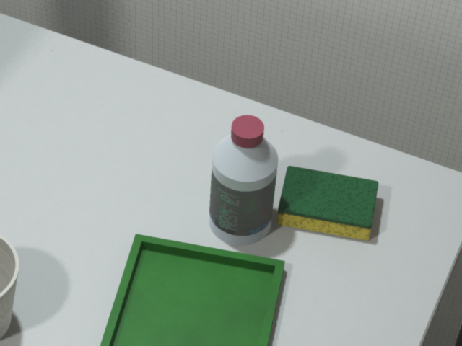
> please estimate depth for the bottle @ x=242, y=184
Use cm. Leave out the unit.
116
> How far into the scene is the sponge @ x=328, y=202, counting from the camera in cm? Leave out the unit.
124
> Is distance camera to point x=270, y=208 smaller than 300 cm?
yes
